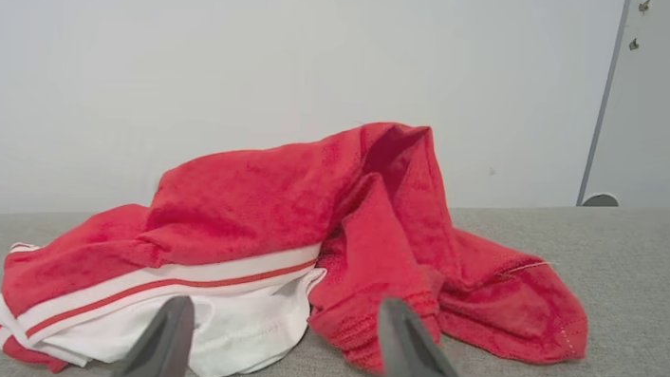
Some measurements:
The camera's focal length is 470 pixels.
Q1. Need depth of the spot at pixel <165, 263> from the camera.
A1. 9.4 in

Q2. Compute the norm of the vector from the garment at <291, 269> to the spot at pixel <84, 1>.
A2. 17.0 in

Q3. In this picture, how far from the camera is the garment at <291, 269>?
A3. 9.6 in

Q4. Which one's further back, the spot at pixel <486, 352> or the spot at pixel <84, 1>?
A4. the spot at pixel <84, 1>

Q5. Given the spot at pixel <207, 275> and the spot at pixel <549, 233>, return the one closer to the camera.
A5. the spot at pixel <207, 275>

Q6. How far is the spot at pixel <104, 250> from where the picture was taken?
A6. 9.3 in

